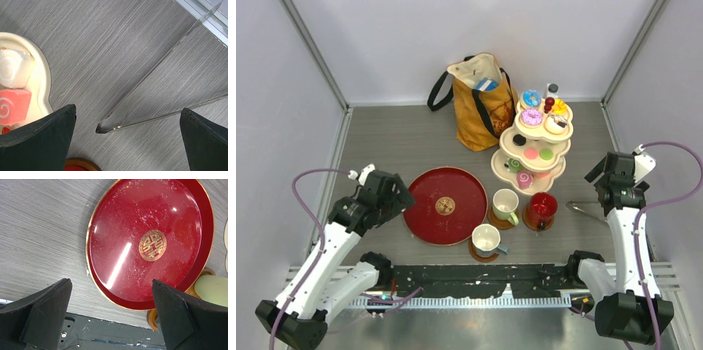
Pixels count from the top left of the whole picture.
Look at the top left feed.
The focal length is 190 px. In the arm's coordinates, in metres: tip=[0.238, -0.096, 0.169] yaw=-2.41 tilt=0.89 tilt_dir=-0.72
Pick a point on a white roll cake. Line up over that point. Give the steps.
White roll cake: pixel (7, 67)
Where the gripper would land: (141, 100)
Gap right in the picture ~ -0.207 m
Gap up in the picture ~ 0.050 m
Picture right, in the arm's axes = (cos(yaw), sin(yaw)) = (cos(-2.41), sin(-2.41)) = (-0.744, -0.668)
Picture up, in the arm's axes = (-sin(yaw), cos(yaw)) = (0.668, -0.744)
Move = gap right * picture right + gap up * picture up = -0.207 * (-0.744, -0.668) + 0.050 * (0.668, -0.744) = (0.187, 0.101) m
New position = tip + move = (0.238, -0.096) + (0.187, 0.101) = (0.425, 0.005) m
Distance to move = sqrt(0.187**2 + 0.101**2) = 0.213 m
Lined up before the move (within 0.02 m)? 0.213 >= 0.02, so no
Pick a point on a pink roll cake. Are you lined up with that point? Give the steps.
Pink roll cake: pixel (10, 107)
Where the gripper would land: (141, 100)
Gap right in the picture ~ -0.203 m
Gap up in the picture ~ -0.012 m
Picture right, in the arm's axes = (cos(yaw), sin(yaw)) = (cos(-2.41), sin(-2.41)) = (-0.744, -0.668)
Picture up, in the arm's axes = (-sin(yaw), cos(yaw)) = (0.668, -0.744)
Move = gap right * picture right + gap up * picture up = -0.203 * (-0.744, -0.668) + (-0.012) * (0.668, -0.744) = (0.143, 0.145) m
New position = tip + move = (0.238, -0.096) + (0.143, 0.145) = (0.381, 0.049) m
Distance to move = sqrt(0.143**2 + 0.145**2) = 0.204 m
Lined up (within 0.02 m)? 0.204 >= 0.02, so no
